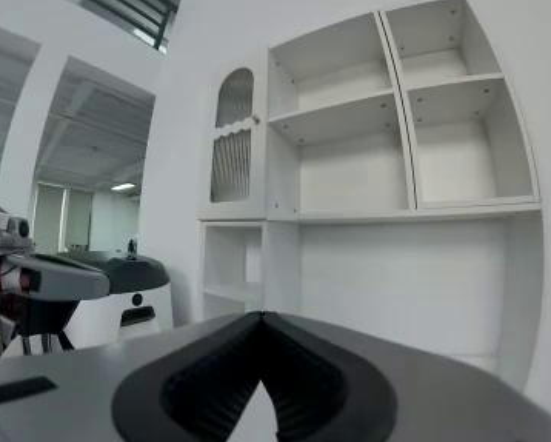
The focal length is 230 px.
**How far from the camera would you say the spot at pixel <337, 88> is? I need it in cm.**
84.9

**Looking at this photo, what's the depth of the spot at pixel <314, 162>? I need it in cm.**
89.0

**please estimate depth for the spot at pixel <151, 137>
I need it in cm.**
162.6

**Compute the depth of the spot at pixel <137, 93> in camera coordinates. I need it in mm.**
1637

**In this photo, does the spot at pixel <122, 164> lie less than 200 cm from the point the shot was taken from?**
Nope.

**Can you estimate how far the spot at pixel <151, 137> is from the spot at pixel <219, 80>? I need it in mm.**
1074

